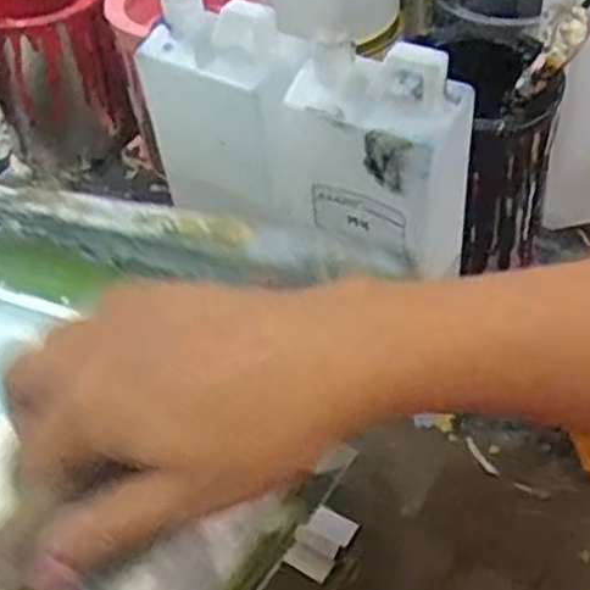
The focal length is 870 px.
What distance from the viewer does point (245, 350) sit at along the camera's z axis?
29.2 centimetres

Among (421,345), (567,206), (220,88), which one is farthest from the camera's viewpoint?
(567,206)

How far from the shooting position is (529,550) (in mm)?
486

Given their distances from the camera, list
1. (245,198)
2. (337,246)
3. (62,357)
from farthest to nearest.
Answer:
(245,198) → (337,246) → (62,357)

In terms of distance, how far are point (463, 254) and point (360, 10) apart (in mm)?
176

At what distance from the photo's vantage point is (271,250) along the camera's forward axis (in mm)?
463

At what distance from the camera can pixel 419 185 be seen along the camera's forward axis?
1.502 ft

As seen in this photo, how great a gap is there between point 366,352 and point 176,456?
71mm

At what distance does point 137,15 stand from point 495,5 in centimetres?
25.8

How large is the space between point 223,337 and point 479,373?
0.09m

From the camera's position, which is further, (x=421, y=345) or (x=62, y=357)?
(x=62, y=357)

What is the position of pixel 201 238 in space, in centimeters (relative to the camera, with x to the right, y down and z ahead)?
(-5.2, -3.2, 48.9)

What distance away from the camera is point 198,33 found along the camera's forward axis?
49.9 centimetres

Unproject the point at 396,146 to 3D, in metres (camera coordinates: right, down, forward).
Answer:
(0.053, -0.077, 0.449)

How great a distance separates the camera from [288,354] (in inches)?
11.34

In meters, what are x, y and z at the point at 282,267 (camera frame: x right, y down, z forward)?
(-0.007, -0.014, 0.455)

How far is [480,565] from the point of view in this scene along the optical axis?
1.580 ft

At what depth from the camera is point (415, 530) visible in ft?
1.64

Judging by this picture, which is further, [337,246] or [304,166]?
[304,166]

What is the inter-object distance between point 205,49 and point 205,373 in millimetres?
265

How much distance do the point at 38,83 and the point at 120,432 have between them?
0.47 metres

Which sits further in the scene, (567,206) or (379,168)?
(567,206)

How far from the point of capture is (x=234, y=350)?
294mm
